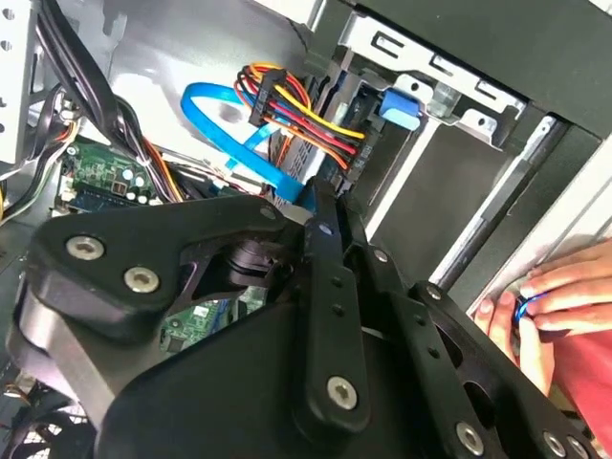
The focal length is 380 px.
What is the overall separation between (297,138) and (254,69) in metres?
0.07

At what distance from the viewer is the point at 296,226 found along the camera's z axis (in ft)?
0.39

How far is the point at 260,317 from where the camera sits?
0.08m

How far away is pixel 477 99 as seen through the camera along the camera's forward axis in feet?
0.49

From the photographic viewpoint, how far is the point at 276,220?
0.11 meters

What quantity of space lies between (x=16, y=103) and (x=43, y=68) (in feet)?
0.33

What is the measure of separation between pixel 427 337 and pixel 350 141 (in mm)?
99

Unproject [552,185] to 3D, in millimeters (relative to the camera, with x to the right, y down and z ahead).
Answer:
(110, -19, 167)

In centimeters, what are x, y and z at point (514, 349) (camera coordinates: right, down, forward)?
(23.6, 13.7, 42.2)

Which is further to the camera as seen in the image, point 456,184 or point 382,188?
point 456,184

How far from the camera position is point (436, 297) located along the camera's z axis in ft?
0.38

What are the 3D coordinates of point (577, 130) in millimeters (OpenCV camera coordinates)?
(113, -40, 155)

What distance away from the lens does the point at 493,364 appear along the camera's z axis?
0.10 m

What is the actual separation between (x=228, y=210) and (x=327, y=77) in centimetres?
14.5

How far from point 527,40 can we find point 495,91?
0.77 inches

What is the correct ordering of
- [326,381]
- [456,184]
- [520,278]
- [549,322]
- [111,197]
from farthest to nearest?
[520,278] > [549,322] > [111,197] > [456,184] > [326,381]

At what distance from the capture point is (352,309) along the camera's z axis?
83 mm

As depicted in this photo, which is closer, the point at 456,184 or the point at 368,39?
the point at 368,39

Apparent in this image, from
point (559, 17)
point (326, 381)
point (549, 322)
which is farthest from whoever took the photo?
point (549, 322)

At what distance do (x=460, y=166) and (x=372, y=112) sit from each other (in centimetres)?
9.2

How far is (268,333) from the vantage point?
0.251 feet

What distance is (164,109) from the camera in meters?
0.30
